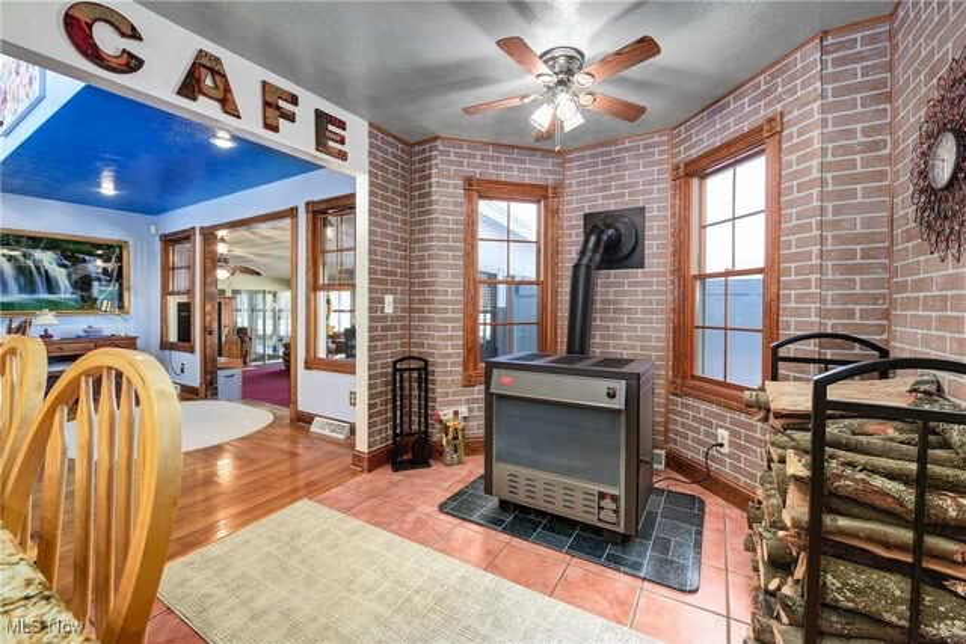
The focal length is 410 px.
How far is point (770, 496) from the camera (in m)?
1.399
